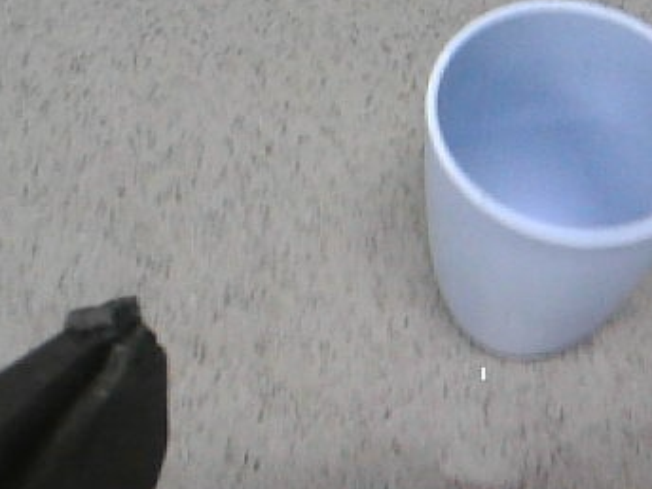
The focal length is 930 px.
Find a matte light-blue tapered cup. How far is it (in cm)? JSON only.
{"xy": [573, 120], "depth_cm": 30.5}
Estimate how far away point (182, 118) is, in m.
0.367
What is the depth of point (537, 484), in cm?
29.6
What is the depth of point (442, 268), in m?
0.287
